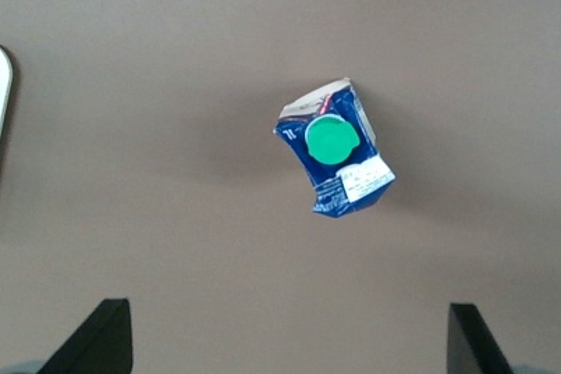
Robot, how far forward along the gripper's axis is the green cap at <332, 138> from your fingertips?
About 21.3 centimetres

Gripper-frame vertical error to the green cap at <332, 138>?
2.3 centimetres up

Looking at the gripper, is the green cap at <332, 138> off to its left or its right?
Right

